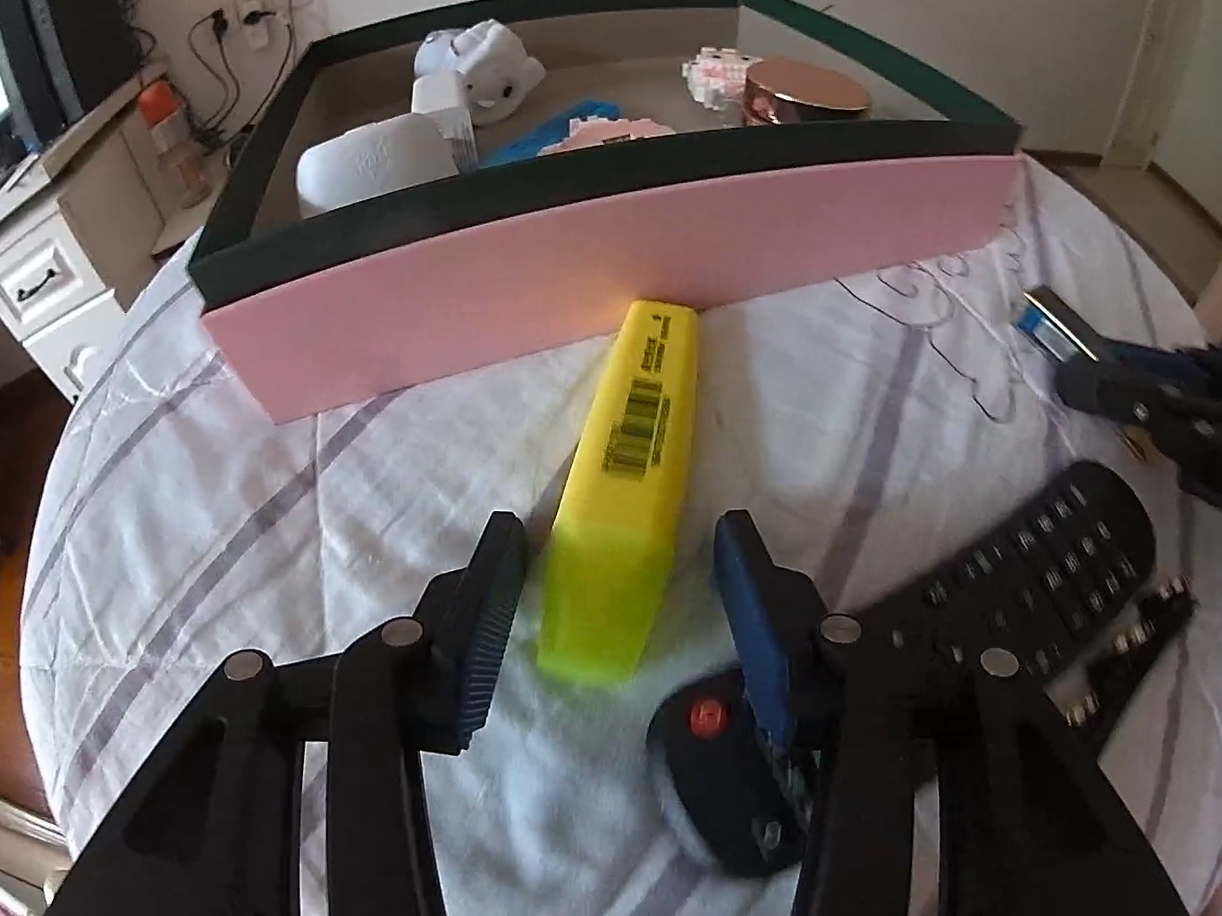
* **the yellow highlighter at <610, 549> width (real):** 22 millimetres
* **more remote of the yellow highlighter at <610, 549> and the striped bedspread at <878, 415>:** the striped bedspread
